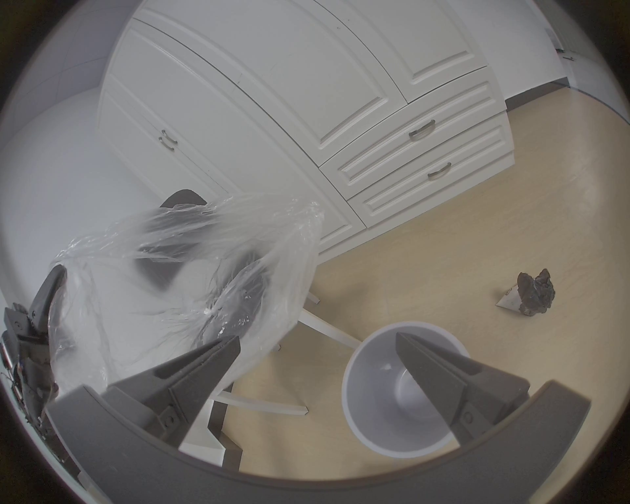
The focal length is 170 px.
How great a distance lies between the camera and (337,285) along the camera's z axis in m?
0.819

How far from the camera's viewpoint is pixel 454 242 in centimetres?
51.0

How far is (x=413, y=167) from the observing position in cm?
55.7

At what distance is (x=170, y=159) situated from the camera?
612 millimetres

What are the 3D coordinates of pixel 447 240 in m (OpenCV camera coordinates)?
(0.492, -0.046, 0.538)

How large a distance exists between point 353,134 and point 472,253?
0.570m

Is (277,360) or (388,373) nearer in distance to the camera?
(388,373)

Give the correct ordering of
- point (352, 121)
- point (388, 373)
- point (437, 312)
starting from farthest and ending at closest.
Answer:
point (352, 121), point (437, 312), point (388, 373)

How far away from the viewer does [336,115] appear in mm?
477

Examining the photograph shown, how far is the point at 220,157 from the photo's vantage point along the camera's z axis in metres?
0.613

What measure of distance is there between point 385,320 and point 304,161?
25.74 inches

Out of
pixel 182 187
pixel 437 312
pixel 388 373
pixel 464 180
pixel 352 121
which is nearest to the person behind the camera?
pixel 388 373

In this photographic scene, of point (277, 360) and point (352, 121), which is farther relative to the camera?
point (277, 360)

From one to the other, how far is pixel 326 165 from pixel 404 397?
793mm

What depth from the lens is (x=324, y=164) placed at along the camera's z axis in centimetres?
60.7

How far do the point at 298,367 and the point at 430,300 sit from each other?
587 millimetres

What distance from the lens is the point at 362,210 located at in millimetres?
732

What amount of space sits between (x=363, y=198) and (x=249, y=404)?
32.70 inches

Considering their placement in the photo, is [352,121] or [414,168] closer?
[352,121]

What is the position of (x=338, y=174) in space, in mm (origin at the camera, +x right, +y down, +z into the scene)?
(88, -303, 628)

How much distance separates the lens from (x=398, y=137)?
0.489 m

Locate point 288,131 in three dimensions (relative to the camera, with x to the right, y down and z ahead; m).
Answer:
(-0.096, -0.435, 0.532)

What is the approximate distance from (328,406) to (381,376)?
0.277m
